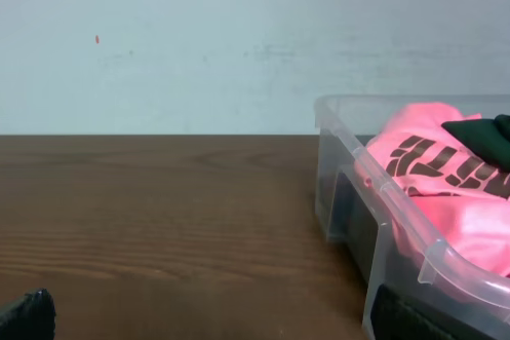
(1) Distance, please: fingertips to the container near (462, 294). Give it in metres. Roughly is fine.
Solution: around 0.13 m
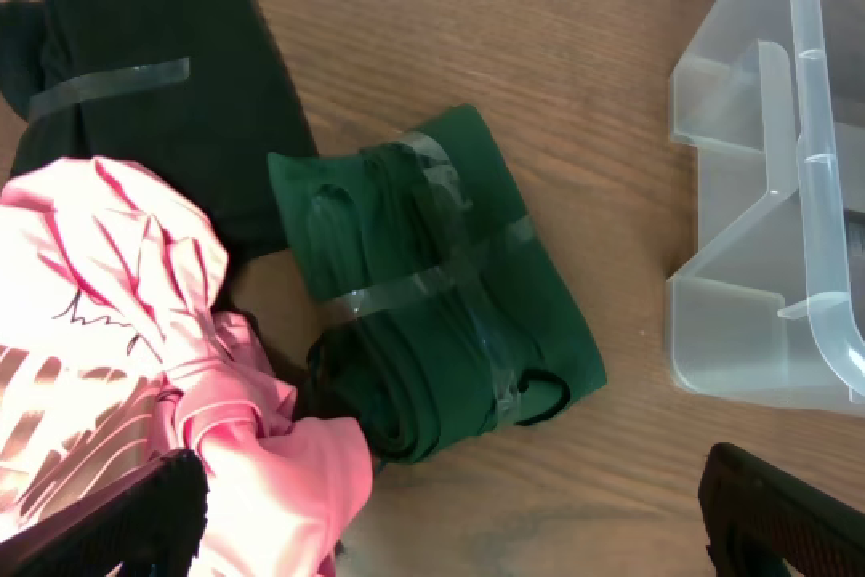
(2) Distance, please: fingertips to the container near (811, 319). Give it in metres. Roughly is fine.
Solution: around 0.16 m
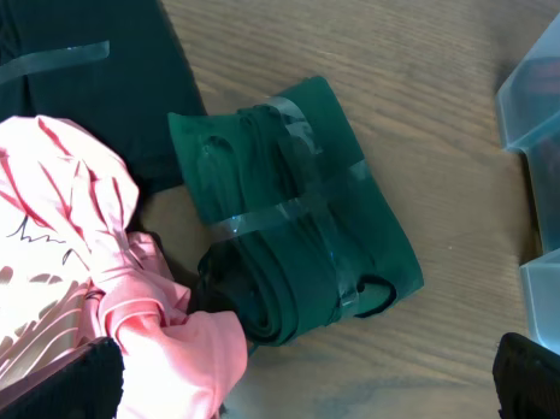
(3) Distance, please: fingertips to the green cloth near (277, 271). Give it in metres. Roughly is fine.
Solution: around 0.14 m
